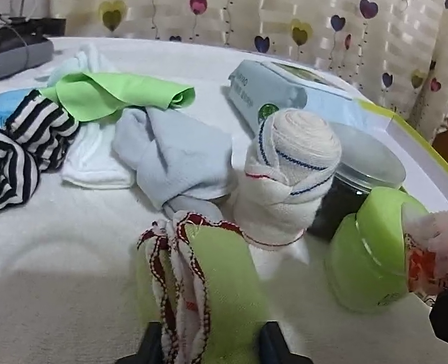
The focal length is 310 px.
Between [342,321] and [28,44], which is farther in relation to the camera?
[28,44]

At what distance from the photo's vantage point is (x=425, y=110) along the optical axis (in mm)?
922

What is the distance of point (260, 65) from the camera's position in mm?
298

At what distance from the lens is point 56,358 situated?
0.102m

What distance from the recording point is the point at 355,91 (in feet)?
1.884

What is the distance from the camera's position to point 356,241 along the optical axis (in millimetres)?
150

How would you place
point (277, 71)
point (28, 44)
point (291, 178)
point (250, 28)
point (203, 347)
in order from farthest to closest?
point (250, 28) → point (28, 44) → point (277, 71) → point (291, 178) → point (203, 347)

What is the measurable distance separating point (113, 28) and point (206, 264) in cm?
65.7

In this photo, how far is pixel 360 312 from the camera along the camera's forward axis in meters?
0.155

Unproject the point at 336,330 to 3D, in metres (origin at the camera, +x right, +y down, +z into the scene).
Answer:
(0.061, 0.076, 0.144)

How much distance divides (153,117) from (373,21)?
903 mm

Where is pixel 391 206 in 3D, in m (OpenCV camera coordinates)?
(0.085, 0.009, 0.143)

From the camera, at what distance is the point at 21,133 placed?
0.155 m

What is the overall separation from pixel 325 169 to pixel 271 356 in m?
0.092

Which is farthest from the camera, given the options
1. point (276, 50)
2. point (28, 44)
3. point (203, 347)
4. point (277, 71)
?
point (276, 50)

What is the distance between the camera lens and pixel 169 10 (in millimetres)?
628

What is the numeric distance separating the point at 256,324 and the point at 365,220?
0.081m

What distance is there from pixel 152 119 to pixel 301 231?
0.108m

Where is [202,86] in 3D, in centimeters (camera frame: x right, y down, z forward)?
(-2.4, -11.7, 36.9)

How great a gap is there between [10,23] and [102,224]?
15.43 inches

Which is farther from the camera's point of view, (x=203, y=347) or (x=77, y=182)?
(x=77, y=182)

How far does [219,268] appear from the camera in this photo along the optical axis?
112 mm

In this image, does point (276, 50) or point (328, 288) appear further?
point (276, 50)
